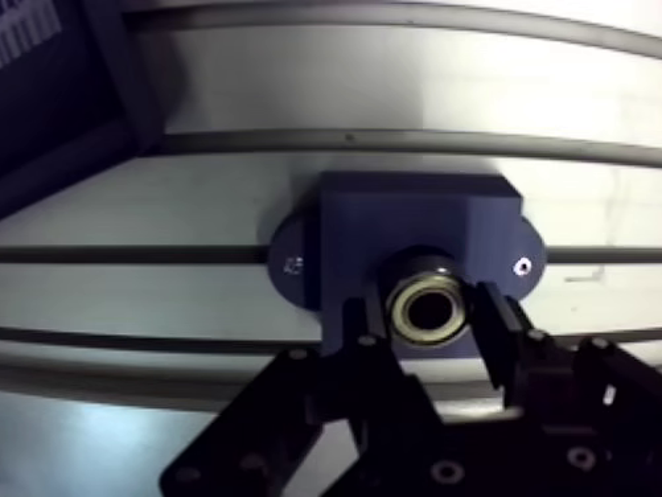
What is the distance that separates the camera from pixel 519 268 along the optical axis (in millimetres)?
208

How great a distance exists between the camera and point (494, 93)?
18.3 cm

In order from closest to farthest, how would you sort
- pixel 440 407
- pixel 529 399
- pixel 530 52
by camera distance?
pixel 529 399 → pixel 530 52 → pixel 440 407

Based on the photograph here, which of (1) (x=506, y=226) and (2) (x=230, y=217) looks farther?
(2) (x=230, y=217)

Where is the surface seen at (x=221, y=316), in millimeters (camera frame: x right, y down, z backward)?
(-51, 31, -230)

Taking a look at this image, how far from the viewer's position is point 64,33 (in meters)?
0.16

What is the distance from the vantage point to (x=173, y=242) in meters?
0.21

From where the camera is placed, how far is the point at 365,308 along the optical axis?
16.1 cm

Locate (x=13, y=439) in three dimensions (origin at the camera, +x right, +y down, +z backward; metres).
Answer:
(-0.202, 0.121, -0.260)

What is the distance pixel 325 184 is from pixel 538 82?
93 millimetres

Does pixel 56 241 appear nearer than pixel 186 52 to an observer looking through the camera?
No

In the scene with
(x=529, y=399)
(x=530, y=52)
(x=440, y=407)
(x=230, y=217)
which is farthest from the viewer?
(x=440, y=407)

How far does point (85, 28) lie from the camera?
6.41 inches

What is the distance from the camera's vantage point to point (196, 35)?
0.569ft

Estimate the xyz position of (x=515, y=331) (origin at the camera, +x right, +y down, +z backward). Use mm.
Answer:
(53, 24, -138)

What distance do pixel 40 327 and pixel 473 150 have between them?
230mm

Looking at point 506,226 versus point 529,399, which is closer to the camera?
point 529,399

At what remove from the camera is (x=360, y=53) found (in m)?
0.18

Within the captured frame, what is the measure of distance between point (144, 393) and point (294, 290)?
0.350ft

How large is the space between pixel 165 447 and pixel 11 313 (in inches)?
4.42

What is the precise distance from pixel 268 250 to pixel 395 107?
0.269ft

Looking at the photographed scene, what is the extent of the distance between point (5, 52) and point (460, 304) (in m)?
0.20

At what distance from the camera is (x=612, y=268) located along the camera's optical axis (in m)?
0.22
